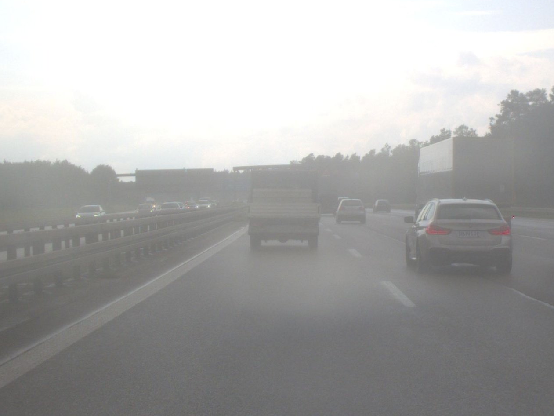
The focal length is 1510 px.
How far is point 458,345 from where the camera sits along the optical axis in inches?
605

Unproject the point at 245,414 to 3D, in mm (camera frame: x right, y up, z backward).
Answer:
(-223, -1447, -10638)

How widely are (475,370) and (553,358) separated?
1.16 metres

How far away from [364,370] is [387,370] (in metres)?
0.22

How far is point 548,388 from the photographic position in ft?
39.2

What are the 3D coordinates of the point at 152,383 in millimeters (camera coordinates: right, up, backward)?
(-1010, -1417, -12267)

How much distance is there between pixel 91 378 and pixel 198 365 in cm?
136

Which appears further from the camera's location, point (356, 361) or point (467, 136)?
point (467, 136)

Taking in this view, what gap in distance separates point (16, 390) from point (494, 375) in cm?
405

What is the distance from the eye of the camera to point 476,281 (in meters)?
27.3

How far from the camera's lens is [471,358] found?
1415cm

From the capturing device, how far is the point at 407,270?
27.6m

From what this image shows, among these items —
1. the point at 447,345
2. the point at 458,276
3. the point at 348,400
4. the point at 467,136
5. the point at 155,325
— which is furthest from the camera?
the point at 467,136

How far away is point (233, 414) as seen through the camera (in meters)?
10.6

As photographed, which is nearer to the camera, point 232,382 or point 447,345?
point 232,382

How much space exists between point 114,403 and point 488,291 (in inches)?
671

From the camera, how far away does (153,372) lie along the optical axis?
13.0m

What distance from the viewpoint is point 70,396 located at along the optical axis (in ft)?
38.1

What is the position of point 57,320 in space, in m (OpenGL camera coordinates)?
(-2.65, -1.35, -18.27)

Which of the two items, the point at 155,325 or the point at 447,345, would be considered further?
the point at 155,325

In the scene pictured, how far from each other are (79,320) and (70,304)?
2.71 meters

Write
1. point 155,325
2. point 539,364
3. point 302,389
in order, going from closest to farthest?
point 302,389, point 539,364, point 155,325

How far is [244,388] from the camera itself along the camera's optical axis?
12151 mm
